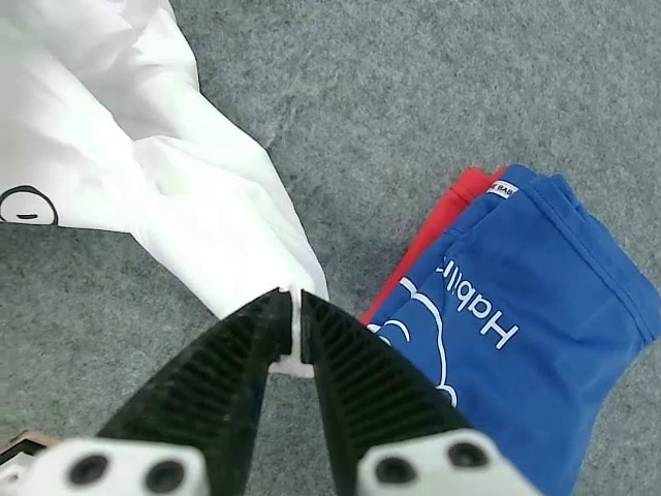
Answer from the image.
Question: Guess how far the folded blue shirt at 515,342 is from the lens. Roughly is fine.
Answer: 32 cm

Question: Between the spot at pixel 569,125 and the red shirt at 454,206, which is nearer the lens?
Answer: the red shirt at 454,206

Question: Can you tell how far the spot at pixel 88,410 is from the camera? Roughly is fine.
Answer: 28 cm

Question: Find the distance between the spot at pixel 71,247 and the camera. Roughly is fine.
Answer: 28 cm

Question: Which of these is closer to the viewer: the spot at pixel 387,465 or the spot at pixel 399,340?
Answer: the spot at pixel 387,465

